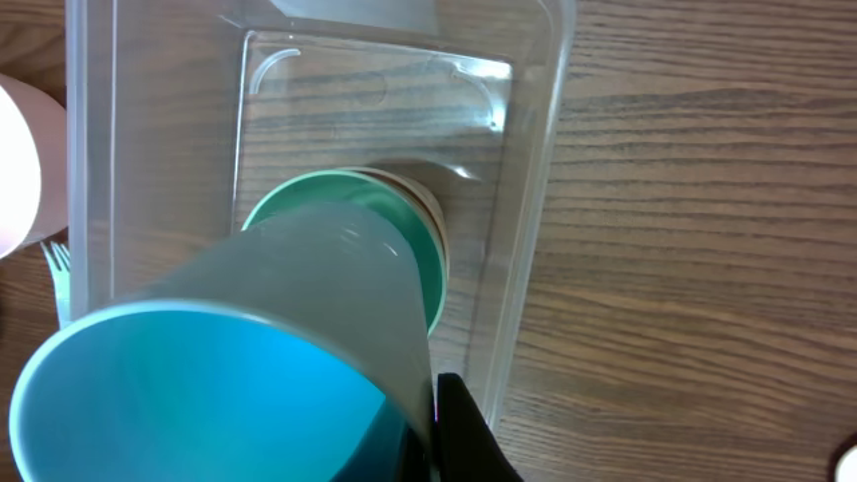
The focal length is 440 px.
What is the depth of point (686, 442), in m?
0.260
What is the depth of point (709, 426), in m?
0.256
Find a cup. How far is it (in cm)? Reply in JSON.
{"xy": [34, 205], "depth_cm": 24.0}
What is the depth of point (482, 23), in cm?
23.4
